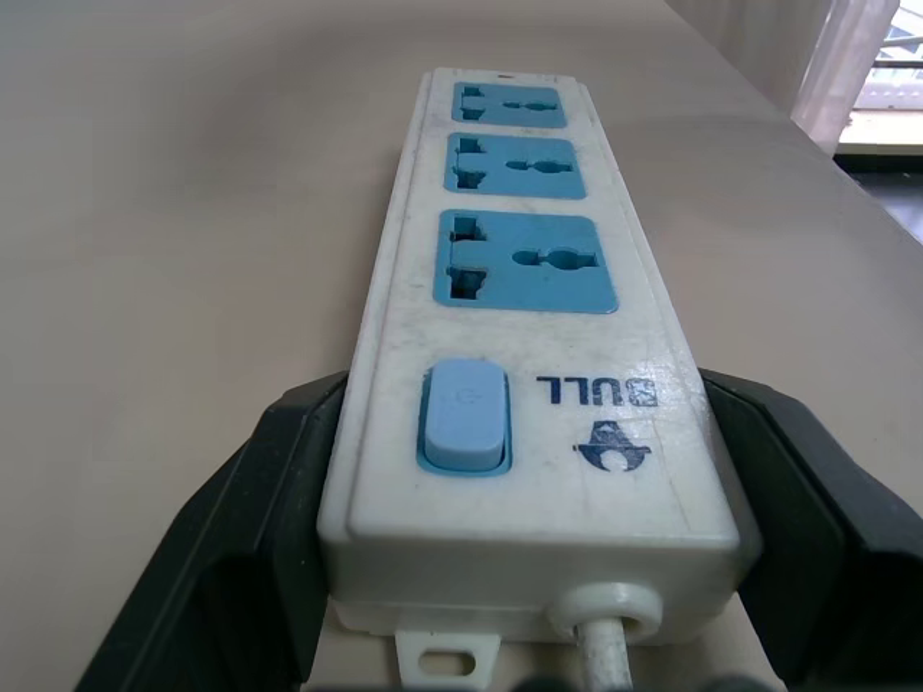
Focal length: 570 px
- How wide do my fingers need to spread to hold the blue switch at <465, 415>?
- 0.011 meters
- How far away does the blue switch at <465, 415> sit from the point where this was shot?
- 0.077 meters
